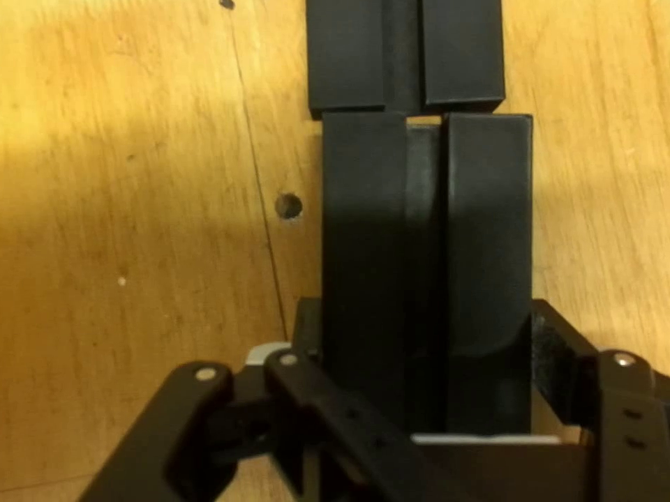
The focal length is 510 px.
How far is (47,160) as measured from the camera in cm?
18.4

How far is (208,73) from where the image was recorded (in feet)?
0.604

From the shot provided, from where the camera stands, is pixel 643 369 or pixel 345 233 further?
pixel 345 233

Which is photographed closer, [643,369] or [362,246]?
[643,369]

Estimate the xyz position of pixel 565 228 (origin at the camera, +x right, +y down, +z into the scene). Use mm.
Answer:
(79, -8, 176)

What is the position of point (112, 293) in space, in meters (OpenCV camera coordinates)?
(-0.079, 0.015, 0.180)

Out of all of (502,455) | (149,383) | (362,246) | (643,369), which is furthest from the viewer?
(149,383)

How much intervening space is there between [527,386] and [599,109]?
3.90 inches

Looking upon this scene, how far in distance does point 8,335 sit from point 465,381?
0.518 ft

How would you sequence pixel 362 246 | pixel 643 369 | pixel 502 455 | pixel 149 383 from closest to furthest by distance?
pixel 502 455, pixel 643 369, pixel 362 246, pixel 149 383

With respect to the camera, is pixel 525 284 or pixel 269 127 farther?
pixel 269 127

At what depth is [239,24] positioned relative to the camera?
0.185m

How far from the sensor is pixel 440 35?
0.551 feet

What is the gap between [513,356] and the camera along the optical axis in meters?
0.153

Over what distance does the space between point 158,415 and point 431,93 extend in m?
0.126

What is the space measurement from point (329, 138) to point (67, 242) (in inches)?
4.05

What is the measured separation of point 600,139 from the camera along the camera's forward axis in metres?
0.178

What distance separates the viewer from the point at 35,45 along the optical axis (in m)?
0.187

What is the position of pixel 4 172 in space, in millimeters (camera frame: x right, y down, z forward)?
(-120, -29, 184)

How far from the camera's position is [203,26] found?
0.607 ft

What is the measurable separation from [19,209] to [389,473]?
0.553 feet

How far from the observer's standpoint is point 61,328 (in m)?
0.180

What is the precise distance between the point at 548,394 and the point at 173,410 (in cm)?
10.1
